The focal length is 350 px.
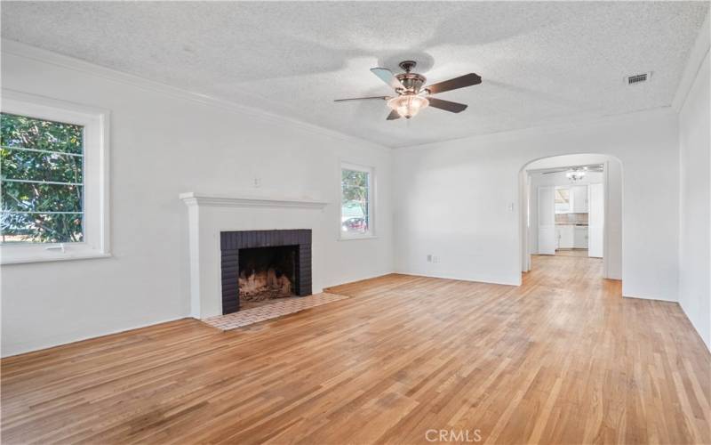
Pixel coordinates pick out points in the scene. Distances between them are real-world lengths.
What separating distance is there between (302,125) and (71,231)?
3.18 meters

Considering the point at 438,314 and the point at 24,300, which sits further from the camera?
the point at 438,314

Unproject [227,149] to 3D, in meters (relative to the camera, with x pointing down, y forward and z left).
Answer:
(-0.93, 4.45, 1.63)

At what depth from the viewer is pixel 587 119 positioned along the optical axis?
5098mm

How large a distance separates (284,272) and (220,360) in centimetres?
250

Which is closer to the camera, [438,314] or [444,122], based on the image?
[438,314]

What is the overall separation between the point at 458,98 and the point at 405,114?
125 centimetres

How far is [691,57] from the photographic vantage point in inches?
123

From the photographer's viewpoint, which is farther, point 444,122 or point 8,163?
point 444,122

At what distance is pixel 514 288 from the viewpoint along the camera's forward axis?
557 centimetres

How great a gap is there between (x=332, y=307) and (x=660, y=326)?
3522mm

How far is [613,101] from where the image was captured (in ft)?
14.4

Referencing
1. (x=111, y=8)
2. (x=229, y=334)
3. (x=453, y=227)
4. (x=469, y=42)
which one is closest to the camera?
(x=111, y=8)

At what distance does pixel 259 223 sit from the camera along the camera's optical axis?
4.56m

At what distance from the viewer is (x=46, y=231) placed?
3182 millimetres

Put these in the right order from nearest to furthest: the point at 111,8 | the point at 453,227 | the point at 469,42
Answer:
1. the point at 111,8
2. the point at 469,42
3. the point at 453,227

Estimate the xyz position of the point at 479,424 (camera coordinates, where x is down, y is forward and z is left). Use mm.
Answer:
(1091, 1904, -672)

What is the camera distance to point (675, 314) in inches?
159

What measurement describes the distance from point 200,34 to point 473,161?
485 cm

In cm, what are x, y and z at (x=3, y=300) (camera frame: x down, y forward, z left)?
(64, 287, 288)

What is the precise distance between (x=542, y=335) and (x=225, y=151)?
161 inches

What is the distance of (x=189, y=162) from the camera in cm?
408

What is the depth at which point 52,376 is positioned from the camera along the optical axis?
99.6 inches
